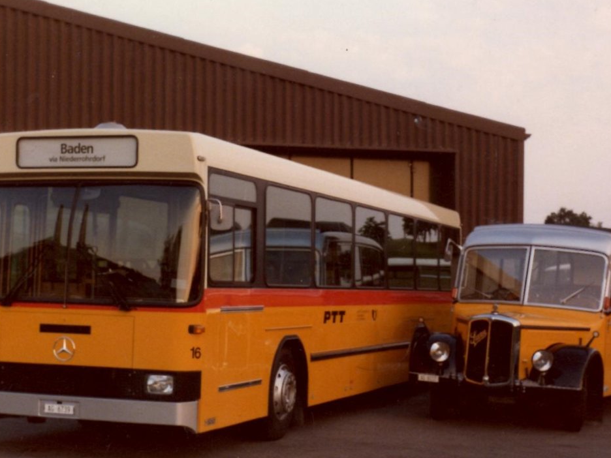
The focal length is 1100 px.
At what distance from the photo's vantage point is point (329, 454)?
1068cm

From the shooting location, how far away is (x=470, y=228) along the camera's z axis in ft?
75.4

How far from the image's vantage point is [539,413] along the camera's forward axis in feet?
48.2

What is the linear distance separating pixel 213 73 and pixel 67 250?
11.5m

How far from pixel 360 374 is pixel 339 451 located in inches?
127

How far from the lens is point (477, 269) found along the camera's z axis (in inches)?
566

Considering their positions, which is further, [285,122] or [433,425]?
[285,122]

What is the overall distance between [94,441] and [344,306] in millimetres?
3630

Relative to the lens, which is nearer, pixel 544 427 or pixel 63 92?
pixel 544 427

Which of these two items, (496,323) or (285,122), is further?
(285,122)

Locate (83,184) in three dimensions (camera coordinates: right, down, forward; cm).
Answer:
(-200, -40, 992)

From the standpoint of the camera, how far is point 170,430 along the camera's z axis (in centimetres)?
1101

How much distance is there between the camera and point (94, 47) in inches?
798

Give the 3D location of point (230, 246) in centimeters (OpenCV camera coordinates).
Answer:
(-70, 17, 1036)

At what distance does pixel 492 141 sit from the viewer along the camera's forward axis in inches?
908

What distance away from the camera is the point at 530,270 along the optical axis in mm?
13847

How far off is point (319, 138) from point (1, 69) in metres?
6.07

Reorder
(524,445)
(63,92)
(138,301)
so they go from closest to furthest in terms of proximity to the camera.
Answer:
(138,301), (524,445), (63,92)

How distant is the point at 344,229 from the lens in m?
13.5

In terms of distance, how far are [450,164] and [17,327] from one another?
14.3m

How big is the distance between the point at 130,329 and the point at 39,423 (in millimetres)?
2956

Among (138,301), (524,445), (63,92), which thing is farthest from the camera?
(63,92)

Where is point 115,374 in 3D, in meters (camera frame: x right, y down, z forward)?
(-1.65, 1.27, 9.55)
